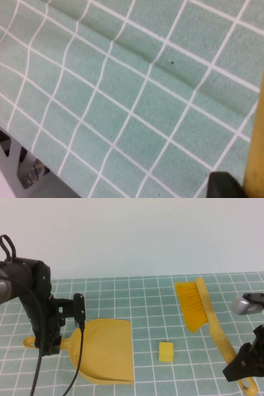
What's the z-distance of point (151, 51) from the camera? No need to be exact.
=> It's 293 mm away.
Checking: how far is point (235, 12) from my camera right now? No need to be exact.
=> 257 mm from the camera.
What depth would a depth sensor at the camera report for point (251, 27)? No need to be exact.
=> Its depth is about 253 mm.
what depth is point (157, 123) at
No need to be exact.
=> Point (157, 123) sits about 296 mm away.
